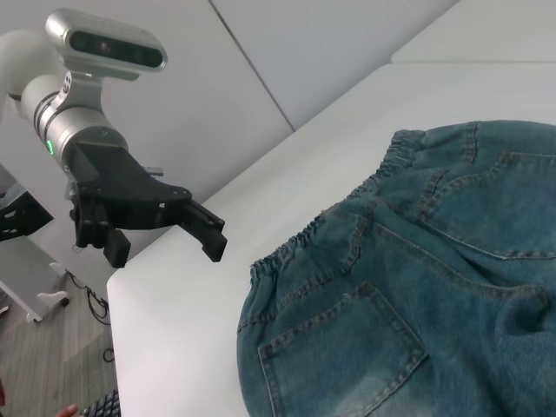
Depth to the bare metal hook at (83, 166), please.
Not in the image.
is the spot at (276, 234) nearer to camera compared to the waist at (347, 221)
No.
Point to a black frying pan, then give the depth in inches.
No black frying pan in this image.
